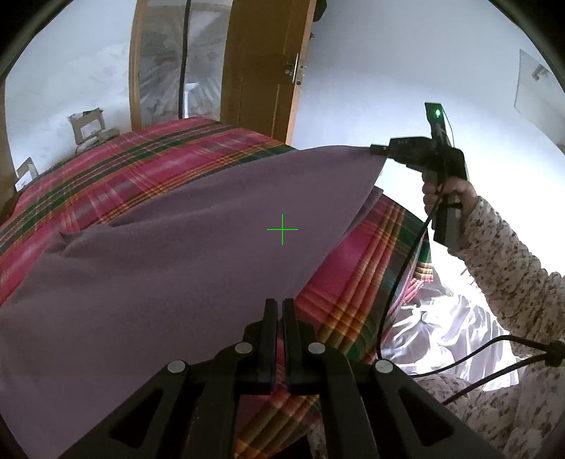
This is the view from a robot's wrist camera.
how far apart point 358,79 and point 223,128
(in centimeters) The distance is about 95.4 cm.
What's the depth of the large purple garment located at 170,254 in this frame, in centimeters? It's roughly 17.1 cm from the lens.
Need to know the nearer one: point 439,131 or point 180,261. Point 180,261 is nearer.
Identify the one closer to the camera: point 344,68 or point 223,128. point 223,128
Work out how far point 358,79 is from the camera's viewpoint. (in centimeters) About 89.7 cm from the camera.
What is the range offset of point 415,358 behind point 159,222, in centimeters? It's 15.4 cm farther away.
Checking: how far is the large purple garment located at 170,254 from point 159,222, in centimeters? That's roughly 4.1 cm.
